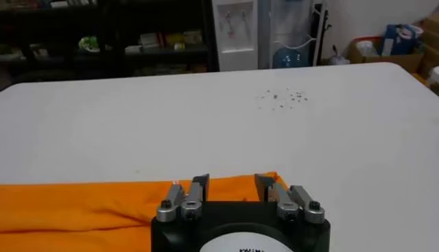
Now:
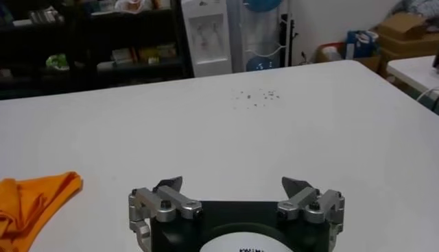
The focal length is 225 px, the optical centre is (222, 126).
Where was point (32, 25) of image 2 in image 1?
[67, 7]
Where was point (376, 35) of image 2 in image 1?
[421, 31]
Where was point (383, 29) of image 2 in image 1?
[429, 24]
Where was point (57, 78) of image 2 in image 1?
[87, 59]
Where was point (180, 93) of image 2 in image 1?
[205, 87]
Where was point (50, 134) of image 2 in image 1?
[81, 120]
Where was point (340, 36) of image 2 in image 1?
[378, 30]
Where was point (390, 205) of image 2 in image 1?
[421, 232]
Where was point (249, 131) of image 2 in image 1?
[273, 135]
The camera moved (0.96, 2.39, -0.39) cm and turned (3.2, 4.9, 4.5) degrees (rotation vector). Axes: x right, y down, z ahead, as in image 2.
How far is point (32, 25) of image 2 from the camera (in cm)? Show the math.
Same point in image 1: (67, 7)
Lens distortion: small
Corrected for the turn = (67, 7) rotated by (-3.2, -4.9, -4.5) degrees = (33, 29)
Shift in y = 29 - 25 = 4 px, too small to triangulate
Depth by eye: about 157.4 cm
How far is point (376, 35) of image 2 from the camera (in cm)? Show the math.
Same point in image 1: (421, 31)
Lens distortion: small
Corrected for the turn = (421, 31) rotated by (-3.2, -4.9, -4.5) degrees = (379, 38)
Shift in x = 379 - 376 = 3 px, too small to triangulate
Depth by eye: about 178.5 cm
